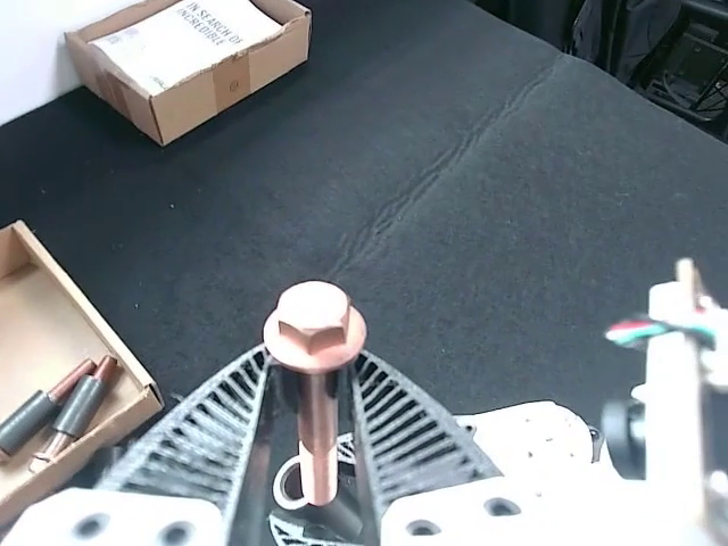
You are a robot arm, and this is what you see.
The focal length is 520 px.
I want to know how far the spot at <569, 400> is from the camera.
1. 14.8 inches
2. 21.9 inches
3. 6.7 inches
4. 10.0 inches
1. 14.8 inches
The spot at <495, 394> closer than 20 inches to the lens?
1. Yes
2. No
1. Yes
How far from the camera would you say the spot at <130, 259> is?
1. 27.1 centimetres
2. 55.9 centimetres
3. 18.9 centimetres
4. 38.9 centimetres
4. 38.9 centimetres
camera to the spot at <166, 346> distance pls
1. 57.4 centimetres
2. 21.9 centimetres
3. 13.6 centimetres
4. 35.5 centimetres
4. 35.5 centimetres
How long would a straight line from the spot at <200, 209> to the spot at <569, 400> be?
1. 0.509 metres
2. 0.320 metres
2. 0.320 metres
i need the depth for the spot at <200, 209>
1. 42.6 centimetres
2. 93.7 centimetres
1. 42.6 centimetres
